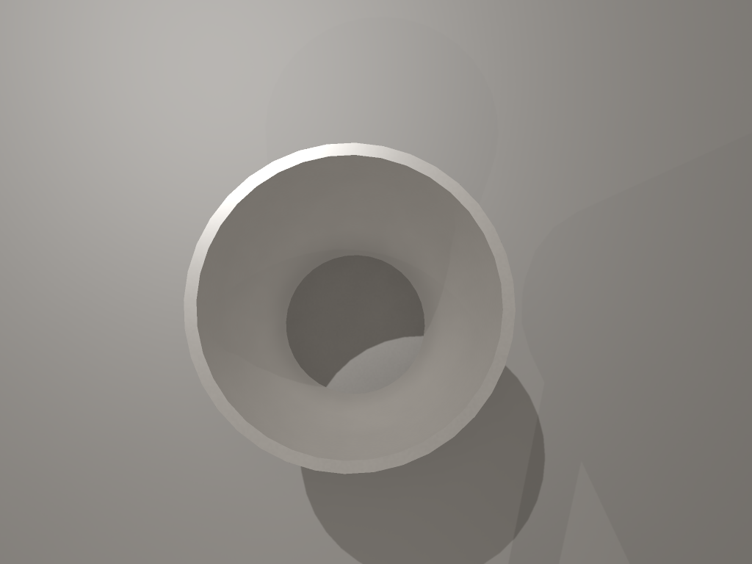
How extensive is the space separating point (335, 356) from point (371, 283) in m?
0.029

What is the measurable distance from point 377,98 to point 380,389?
4.20 inches

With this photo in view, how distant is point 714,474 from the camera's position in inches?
11.54

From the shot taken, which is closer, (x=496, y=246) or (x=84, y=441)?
(x=496, y=246)

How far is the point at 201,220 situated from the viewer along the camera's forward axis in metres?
0.300

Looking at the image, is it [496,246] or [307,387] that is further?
[307,387]

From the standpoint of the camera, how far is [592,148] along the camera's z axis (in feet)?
0.998

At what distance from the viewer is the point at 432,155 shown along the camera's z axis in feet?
0.995

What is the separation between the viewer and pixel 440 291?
0.856ft

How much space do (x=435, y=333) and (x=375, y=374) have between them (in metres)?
0.032

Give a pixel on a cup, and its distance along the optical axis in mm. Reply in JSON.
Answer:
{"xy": [349, 308], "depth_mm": 293}

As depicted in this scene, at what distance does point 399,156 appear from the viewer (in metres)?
0.200

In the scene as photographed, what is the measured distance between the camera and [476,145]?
304 millimetres

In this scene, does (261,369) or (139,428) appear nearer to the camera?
(261,369)

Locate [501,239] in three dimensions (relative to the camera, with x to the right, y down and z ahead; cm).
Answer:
(4.6, -1.6, 30.1)

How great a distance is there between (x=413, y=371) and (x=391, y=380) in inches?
0.58

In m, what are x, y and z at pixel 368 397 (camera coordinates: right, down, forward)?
(-0.003, 0.039, 0.280)

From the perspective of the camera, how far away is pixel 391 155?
200 mm
